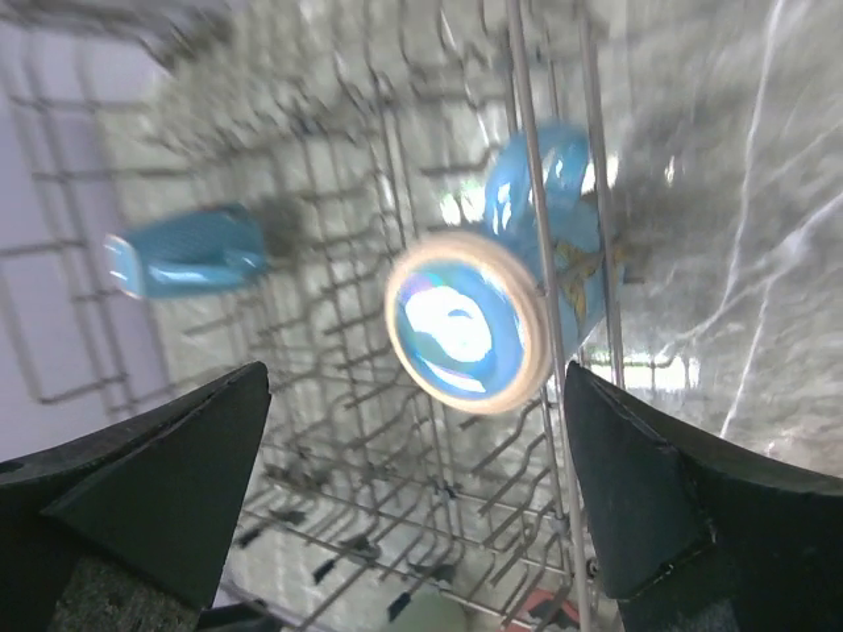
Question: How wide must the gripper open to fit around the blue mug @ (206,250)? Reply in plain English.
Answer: About 2.8 inches, judging by the image.

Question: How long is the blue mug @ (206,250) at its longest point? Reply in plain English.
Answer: Estimated 5.1 inches.

